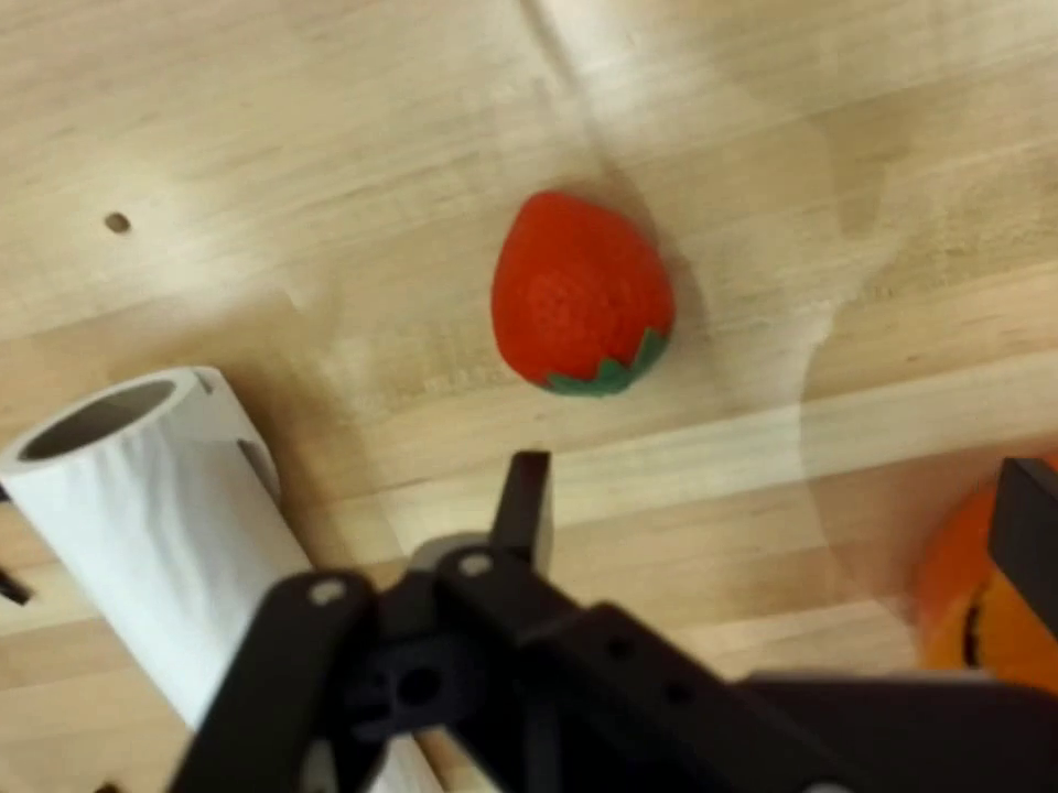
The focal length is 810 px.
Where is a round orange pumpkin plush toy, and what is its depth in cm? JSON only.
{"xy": [1005, 637], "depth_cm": 16.8}
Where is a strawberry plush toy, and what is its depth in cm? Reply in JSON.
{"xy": [584, 301], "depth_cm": 17.7}
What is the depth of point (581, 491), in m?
0.253
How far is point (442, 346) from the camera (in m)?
0.231
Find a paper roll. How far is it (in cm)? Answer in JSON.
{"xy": [138, 477], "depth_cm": 20.9}
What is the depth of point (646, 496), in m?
0.252
